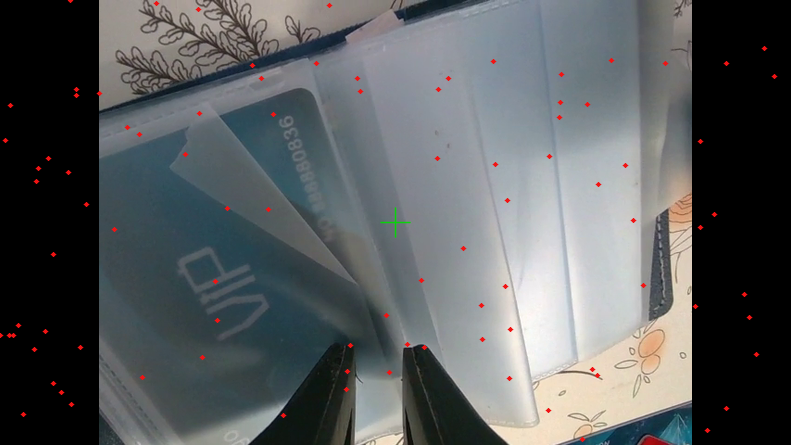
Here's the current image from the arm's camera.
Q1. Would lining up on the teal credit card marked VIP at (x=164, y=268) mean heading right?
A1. no

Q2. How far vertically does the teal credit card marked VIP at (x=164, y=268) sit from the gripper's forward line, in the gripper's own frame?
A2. up 1.3 inches

